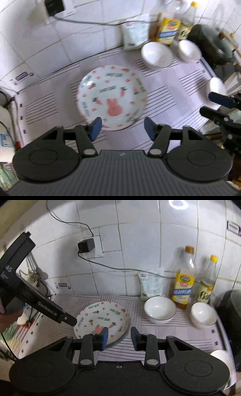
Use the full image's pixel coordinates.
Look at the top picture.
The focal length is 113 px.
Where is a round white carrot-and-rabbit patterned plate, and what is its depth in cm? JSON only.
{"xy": [111, 96], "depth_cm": 34.5}
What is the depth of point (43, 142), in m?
0.060
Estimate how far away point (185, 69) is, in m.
0.429
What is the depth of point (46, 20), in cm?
20.6
